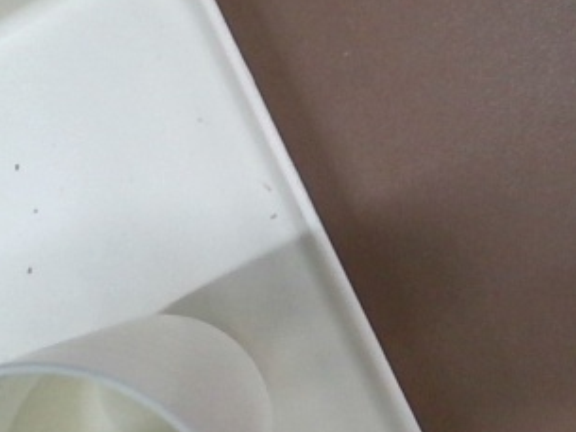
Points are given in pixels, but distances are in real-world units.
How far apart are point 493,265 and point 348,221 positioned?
43mm

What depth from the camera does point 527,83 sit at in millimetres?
199

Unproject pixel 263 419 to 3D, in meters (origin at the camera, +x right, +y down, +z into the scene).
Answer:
(-0.007, 0.055, 0.197)

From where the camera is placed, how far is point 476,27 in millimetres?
200

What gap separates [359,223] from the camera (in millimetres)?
210

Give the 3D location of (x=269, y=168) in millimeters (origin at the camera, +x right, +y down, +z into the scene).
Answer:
(-5, -13, 210)

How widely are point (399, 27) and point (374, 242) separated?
61 mm

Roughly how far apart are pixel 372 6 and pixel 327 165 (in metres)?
0.046

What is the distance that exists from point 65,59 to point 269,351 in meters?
0.105

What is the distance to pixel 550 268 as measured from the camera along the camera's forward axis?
0.202 m

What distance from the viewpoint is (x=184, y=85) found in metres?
0.211

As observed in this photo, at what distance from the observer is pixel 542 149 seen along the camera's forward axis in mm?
200

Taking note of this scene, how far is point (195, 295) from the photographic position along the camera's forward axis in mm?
217

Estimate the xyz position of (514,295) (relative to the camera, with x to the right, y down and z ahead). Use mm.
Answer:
(64, 22, 204)

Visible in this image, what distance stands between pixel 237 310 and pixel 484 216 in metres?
0.076

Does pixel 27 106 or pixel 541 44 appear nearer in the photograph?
pixel 541 44

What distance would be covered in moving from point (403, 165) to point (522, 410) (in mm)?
78

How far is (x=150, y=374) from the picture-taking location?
6.01 inches

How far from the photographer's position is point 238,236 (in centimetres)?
21.3
